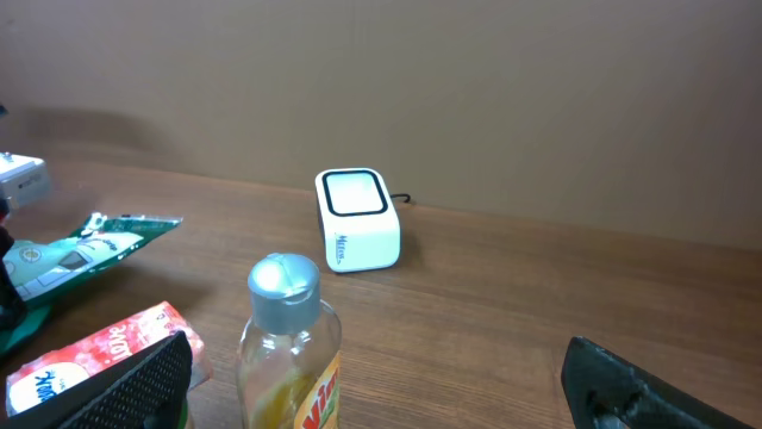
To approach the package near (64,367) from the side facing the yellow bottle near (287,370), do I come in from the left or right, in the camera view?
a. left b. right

b. right

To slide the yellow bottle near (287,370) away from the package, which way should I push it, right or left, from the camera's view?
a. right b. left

a. right

